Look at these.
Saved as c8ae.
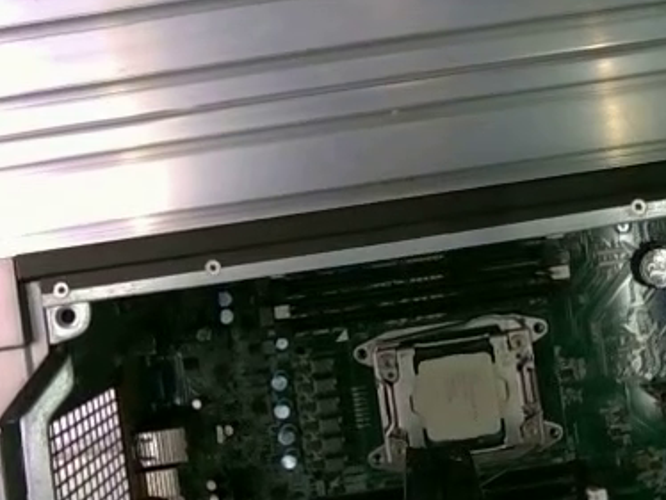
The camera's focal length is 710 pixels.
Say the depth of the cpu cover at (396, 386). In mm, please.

approx. 372 millimeters

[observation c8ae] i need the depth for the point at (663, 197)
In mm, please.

approx. 218 millimeters

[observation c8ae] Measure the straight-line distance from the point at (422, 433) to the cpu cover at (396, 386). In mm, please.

approx. 27 millimeters

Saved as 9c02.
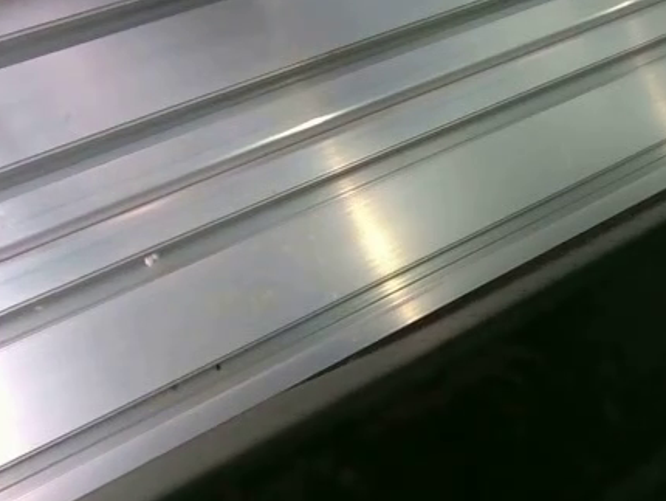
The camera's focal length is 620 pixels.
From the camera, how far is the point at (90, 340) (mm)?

approx. 190 millimeters

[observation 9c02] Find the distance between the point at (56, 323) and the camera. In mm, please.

approx. 189 millimeters

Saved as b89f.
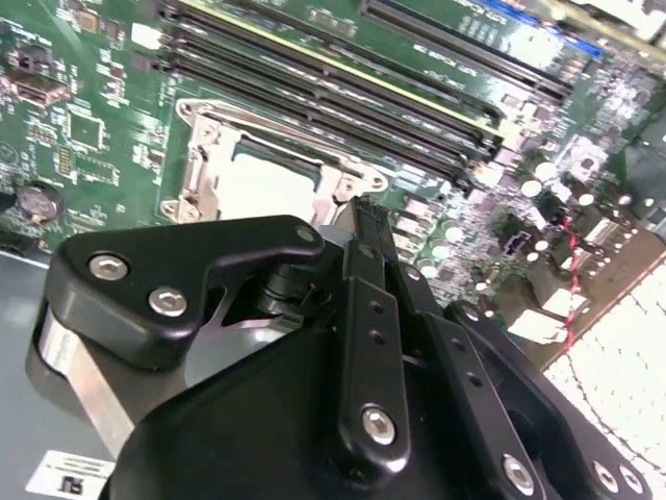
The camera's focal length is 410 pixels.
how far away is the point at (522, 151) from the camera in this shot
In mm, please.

approx. 185 millimeters

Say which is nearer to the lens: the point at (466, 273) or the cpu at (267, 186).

the cpu at (267, 186)

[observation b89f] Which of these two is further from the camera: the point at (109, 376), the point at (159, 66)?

the point at (159, 66)

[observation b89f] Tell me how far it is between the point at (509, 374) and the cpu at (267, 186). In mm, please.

approx. 134 millimeters

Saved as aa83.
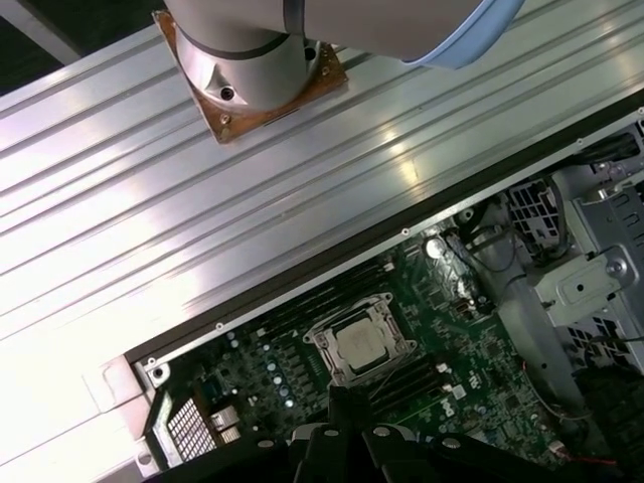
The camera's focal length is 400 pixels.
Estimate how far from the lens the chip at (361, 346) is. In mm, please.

approx. 405 millimeters

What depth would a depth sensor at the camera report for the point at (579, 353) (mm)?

approx. 423 millimeters

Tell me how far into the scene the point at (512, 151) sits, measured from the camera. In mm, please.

approx. 446 millimeters

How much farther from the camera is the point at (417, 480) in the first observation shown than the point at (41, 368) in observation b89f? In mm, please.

62 millimeters

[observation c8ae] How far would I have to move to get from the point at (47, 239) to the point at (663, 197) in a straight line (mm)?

approx. 337 millimeters

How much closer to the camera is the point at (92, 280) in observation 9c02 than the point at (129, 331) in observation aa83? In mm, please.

240 millimeters

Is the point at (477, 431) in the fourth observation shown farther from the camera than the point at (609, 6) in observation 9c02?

yes

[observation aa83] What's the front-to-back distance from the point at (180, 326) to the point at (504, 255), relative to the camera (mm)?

approx. 174 millimeters

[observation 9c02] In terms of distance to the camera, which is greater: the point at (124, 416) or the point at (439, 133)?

the point at (439, 133)

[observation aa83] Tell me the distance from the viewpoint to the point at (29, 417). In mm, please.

approx. 430 millimeters

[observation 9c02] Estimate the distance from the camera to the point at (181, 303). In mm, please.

approx. 198 millimeters

